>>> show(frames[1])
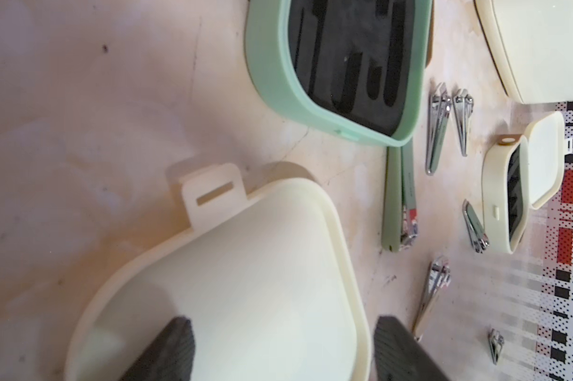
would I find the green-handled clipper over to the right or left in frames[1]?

right

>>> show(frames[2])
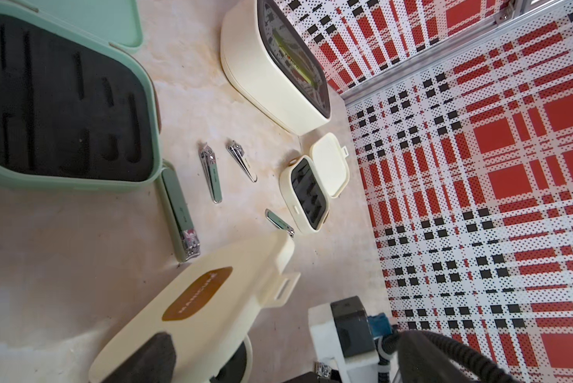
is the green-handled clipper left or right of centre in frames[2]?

left

